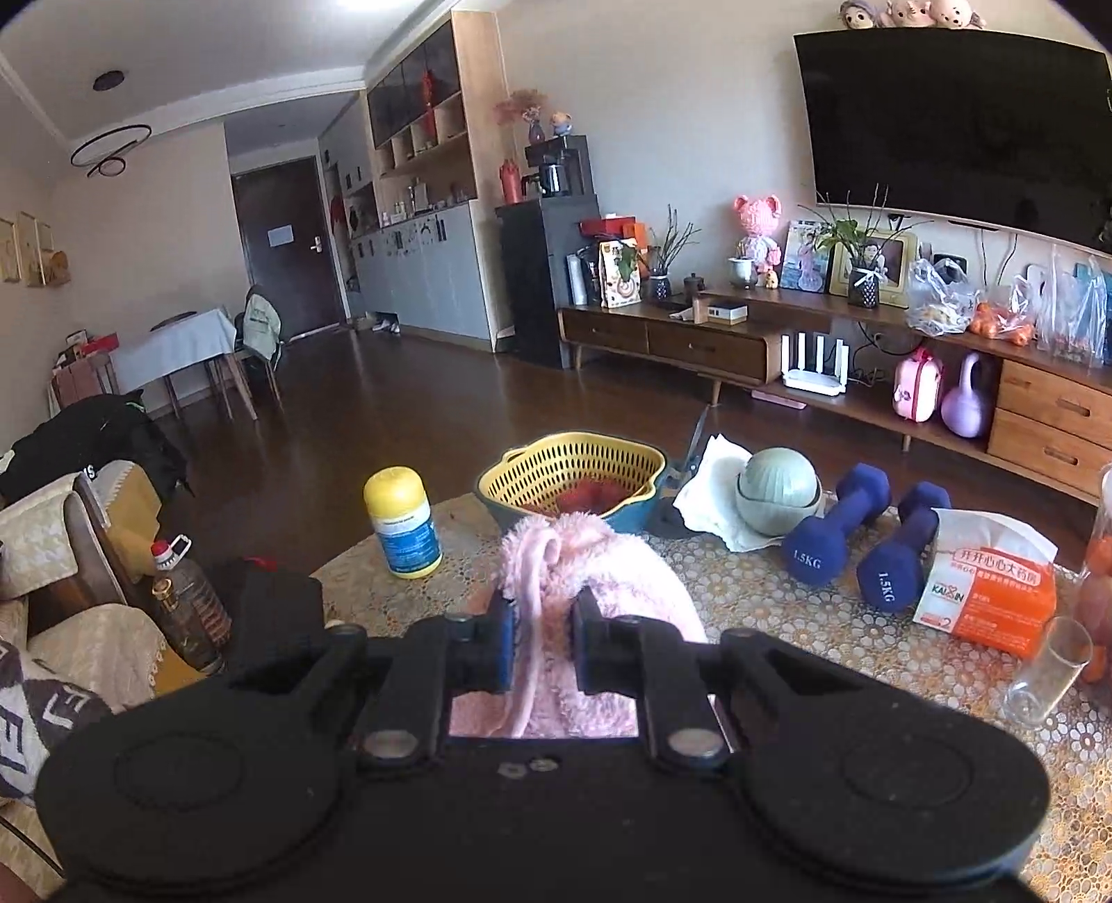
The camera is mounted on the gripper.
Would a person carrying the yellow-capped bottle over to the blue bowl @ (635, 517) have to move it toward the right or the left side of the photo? Right
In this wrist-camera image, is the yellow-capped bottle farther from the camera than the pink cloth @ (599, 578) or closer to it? Farther
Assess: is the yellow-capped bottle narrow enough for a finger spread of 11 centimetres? Yes
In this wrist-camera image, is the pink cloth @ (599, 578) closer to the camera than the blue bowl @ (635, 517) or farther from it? Closer
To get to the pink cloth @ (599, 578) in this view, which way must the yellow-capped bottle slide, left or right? Right
